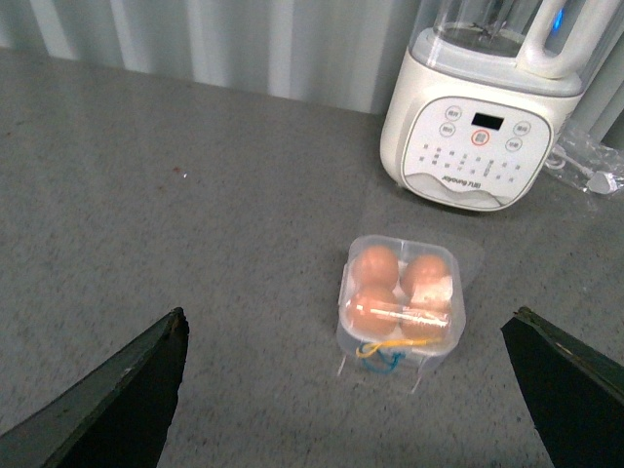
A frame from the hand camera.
further back: point (x=91, y=428) or point (x=204, y=253): point (x=204, y=253)
closest between point (x=59, y=43) and point (x=196, y=232): point (x=196, y=232)
depth order point (x=29, y=19) vs point (x=50, y=175) - farther: point (x=29, y=19)
measured depth of point (x=61, y=342): 30.9 cm
point (x=29, y=19) → point (x=61, y=342) length: 69.8 cm
measured distance point (x=196, y=232) to point (x=59, y=43): 58.1 cm
